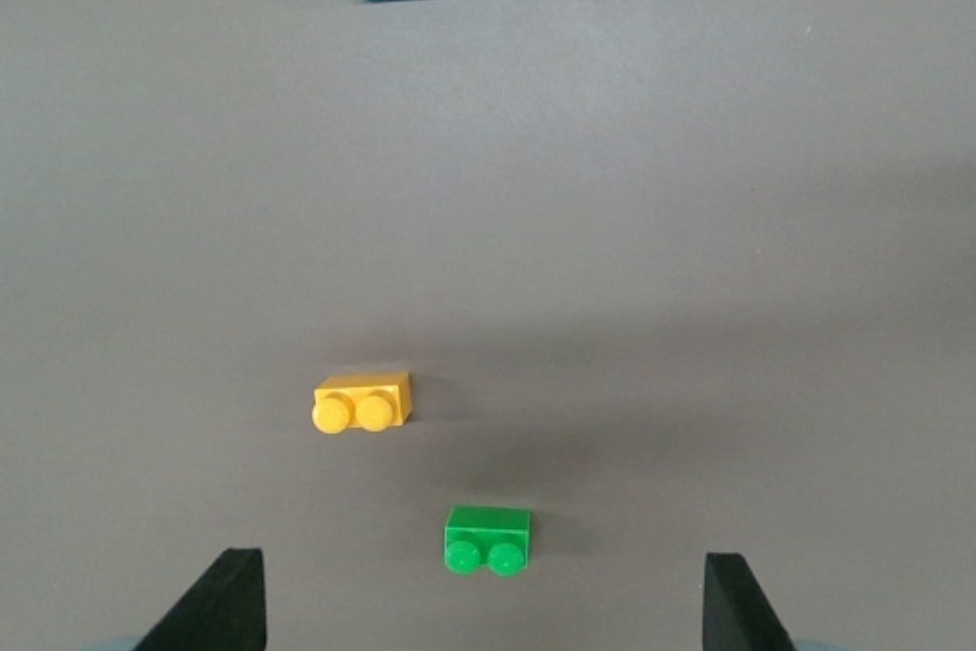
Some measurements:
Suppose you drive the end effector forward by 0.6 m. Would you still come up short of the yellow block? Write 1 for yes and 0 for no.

0

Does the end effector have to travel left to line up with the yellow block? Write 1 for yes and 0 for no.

1

